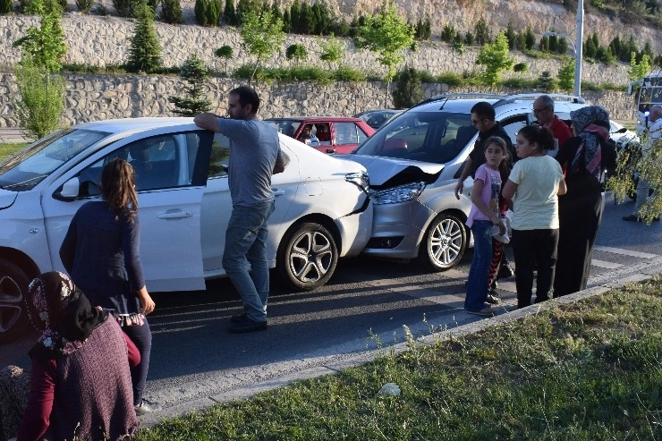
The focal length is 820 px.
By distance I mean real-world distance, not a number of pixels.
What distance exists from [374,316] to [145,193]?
2.30m

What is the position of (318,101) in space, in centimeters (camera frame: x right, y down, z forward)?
(-63, -576, 3942)

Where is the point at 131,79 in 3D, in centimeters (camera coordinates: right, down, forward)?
(-825, -586, 3357)

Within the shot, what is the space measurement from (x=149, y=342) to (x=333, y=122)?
1130 cm

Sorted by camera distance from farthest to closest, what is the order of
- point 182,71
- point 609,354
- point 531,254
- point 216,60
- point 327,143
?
point 216,60 → point 182,71 → point 327,143 → point 531,254 → point 609,354

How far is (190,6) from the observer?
160 feet

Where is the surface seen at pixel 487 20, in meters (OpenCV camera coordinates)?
(12.75, -16.38, 66.85)

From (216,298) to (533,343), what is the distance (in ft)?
10.9

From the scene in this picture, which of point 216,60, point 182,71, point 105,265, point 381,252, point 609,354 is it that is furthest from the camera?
point 216,60

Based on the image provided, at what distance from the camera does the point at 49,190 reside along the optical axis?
21.1ft

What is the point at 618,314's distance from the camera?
21.4 feet

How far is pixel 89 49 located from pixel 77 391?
3880 cm

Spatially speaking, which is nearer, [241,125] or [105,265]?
[105,265]

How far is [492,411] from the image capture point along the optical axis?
453 cm

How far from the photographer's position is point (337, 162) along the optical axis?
839cm

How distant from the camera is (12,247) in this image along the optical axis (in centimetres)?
616

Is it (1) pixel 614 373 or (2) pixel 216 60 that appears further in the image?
(2) pixel 216 60

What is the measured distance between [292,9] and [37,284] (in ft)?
147

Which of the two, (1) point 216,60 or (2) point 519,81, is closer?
(1) point 216,60

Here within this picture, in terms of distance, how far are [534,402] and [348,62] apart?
4600cm

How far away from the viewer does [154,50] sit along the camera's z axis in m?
35.0

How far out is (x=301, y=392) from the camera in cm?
484

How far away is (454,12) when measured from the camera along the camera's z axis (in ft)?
210
